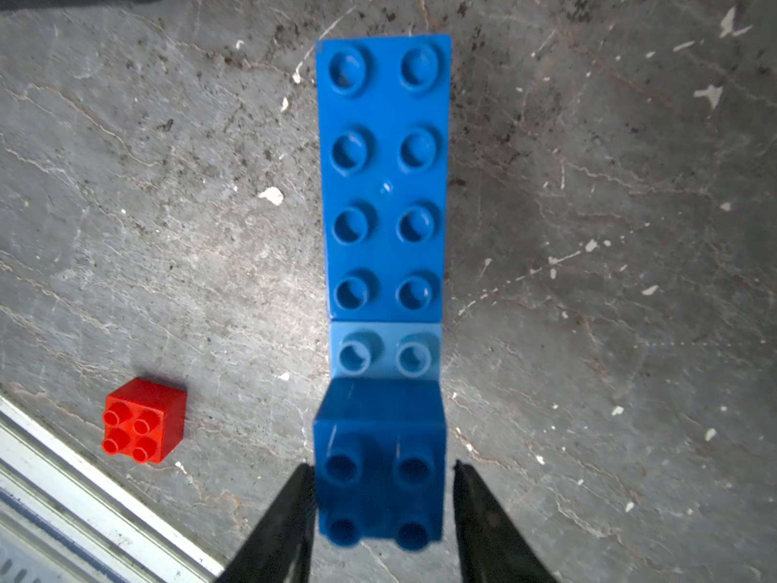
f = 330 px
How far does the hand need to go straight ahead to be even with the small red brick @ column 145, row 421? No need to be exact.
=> Approx. 0.06 m.
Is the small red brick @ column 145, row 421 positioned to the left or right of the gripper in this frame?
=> Left.
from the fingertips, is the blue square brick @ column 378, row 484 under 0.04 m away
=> yes
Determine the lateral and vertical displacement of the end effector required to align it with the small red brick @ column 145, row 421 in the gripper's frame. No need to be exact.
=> Left 0.13 m; down 0.04 m.
